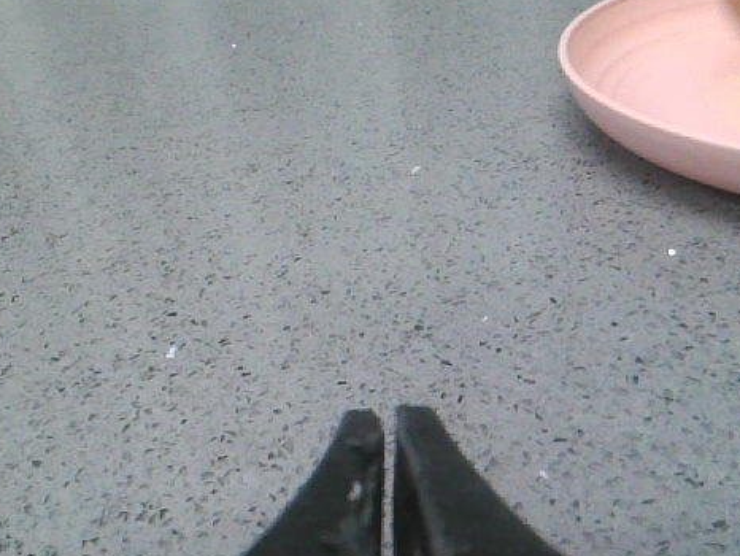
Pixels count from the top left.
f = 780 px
Question: Depth estimate for the point at <426, 339>, please. Roughly is fine. Use a full sentence.
Answer: The camera is separated from the point at <426, 339> by 21 cm.

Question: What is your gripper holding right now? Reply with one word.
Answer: Nothing

Question: What's the camera depth reading for the point at <205, 332>? Roughly is fine. Use a full sentence.
Answer: The point at <205, 332> is at a depth of 23 cm.

Question: What's the range from the camera to the pink plate seen at <699, 81>? Roughly is fine. Use a full sentence.
Answer: In camera coordinates, the pink plate seen at <699, 81> has a depth of 32 cm.

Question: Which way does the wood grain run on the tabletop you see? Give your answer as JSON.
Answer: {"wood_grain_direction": null, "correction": "The surface is not wood-grained; it is grey with dark and white speckles."}

Question: For this image, determine the depth of the point at <318, 88>. Roughly is fine. Use a full sentence.
Answer: The distance between the lens and the point at <318, 88> is 38 cm.

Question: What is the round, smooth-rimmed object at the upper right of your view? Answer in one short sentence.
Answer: It is a shallow pink plate or bowl, only partly in view.

